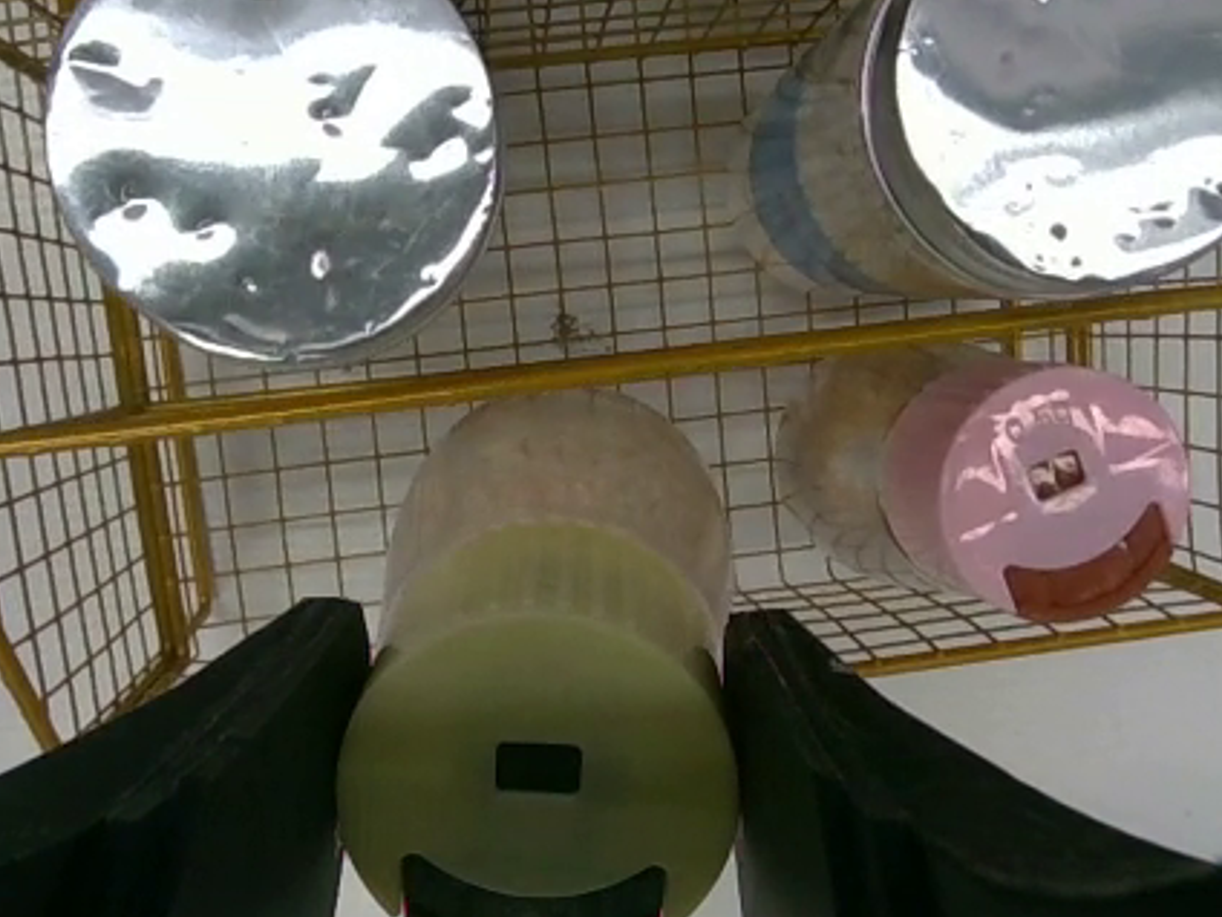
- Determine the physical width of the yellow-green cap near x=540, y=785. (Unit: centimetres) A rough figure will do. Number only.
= 4
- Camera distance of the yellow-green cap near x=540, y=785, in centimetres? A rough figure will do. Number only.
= 13
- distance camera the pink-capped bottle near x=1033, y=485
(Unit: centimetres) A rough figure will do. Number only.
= 20
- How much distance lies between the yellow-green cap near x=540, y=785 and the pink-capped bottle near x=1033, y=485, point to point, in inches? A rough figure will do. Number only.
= 5
